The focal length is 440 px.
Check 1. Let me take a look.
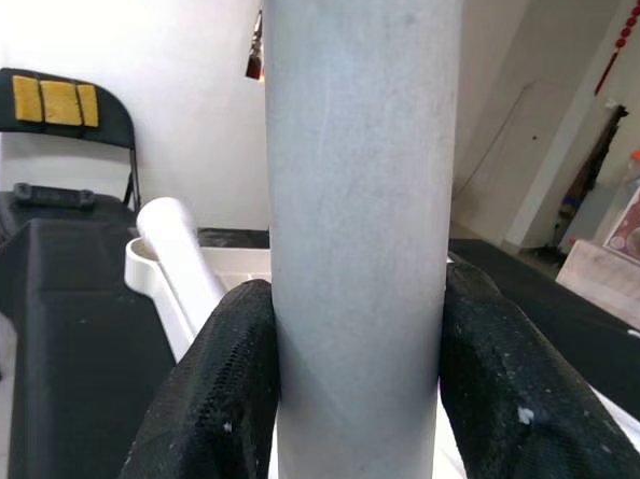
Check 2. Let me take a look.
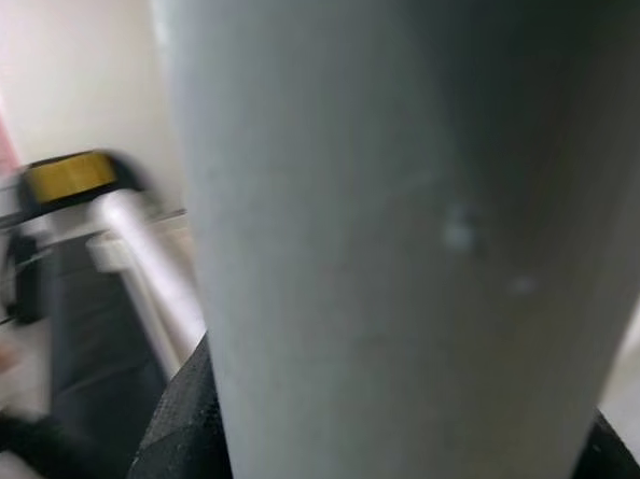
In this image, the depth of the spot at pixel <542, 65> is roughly 0.040 m.
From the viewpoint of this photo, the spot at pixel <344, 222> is 0.047 m away.
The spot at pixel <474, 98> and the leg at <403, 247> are 0.016 m apart.
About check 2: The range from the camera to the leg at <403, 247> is 0.047 m.
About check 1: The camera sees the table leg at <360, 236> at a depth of 0.069 m.
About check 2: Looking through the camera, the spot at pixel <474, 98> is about 0.041 m away.
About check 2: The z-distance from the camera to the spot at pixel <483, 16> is 0.039 m.
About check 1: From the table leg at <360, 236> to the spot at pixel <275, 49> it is 0.034 m.
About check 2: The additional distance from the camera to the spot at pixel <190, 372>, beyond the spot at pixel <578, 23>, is 0.031 m.
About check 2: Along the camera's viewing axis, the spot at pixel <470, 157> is 0.043 m out.
